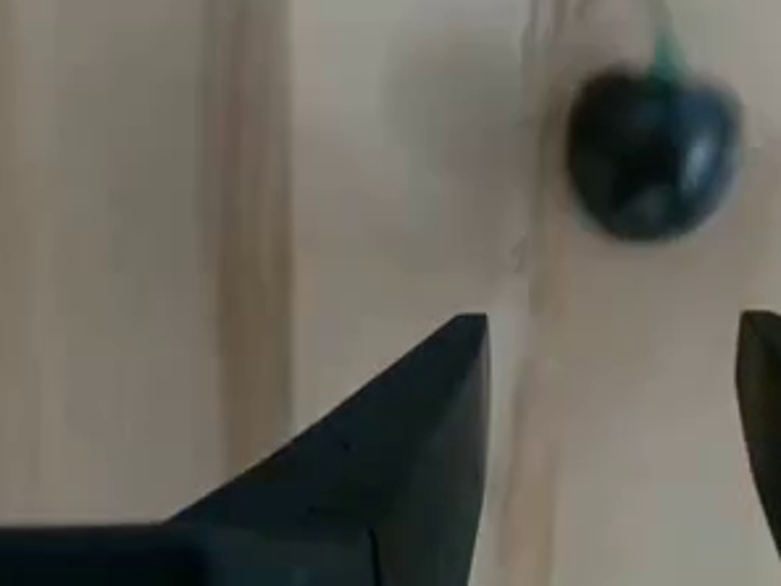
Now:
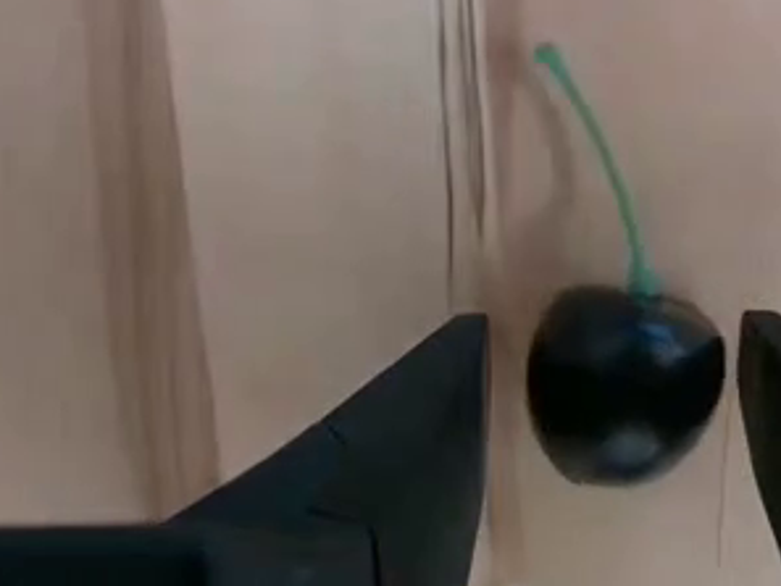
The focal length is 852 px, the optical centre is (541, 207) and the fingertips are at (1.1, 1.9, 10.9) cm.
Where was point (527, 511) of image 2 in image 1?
[563, 266]
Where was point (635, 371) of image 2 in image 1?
[667, 143]
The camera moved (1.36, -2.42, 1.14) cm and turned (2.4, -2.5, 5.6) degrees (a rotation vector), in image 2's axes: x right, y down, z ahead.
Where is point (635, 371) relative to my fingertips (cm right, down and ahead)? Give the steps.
In image 1: (667, 143)
Lens distortion: small
Corrected for the turn = (667, 143) rotated by (-2.4, 2.5, -5.6) degrees = (700, 165)
Disparity in y = 165 − 371 = -206 px
Pixels from centre = 165 − 207 = -42 px
Depth = (focal length × move down − pixels from centre × move ahead) ÷ disparity = (852 × (-2.42) − (-42) × 1.14) ÷ (-206) = (-2061.84 − (-47.88)) ÷ (-206) = -2013.96 ÷ (-206) = 9.8 cm
Right of the camera = (x − centre x) × depth ÷ focal length = (635 − 541) × 9.8 ÷ 852 = 1.1 cm
Down from the camera = (y − centre y) × depth ÷ focal length = (371 − 207) × 9.8 ÷ 852 = 1.9 cm
From the fingertips = (right, down, depth) − fingertips = (1.1, 1.9, 9.8) − (1.1, 1.9, 10.9) = (0.0, 0.0, -1.1) cm
Between the fingers? yes
